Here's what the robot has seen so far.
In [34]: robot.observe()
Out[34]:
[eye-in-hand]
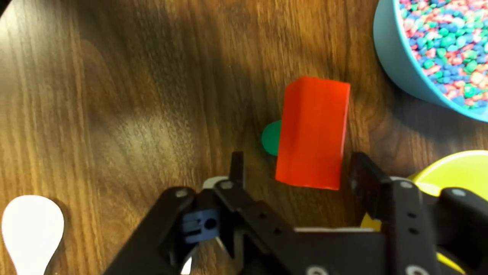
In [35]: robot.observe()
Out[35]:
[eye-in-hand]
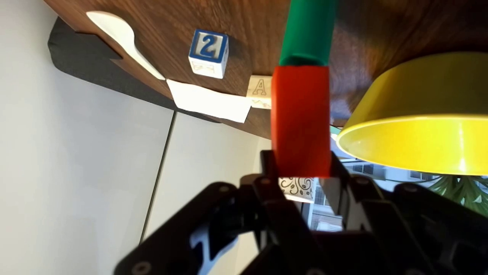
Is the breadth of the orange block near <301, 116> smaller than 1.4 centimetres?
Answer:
No
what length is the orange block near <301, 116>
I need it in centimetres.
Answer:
5.9
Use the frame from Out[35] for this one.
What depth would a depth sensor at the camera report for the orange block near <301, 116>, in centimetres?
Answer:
14.7
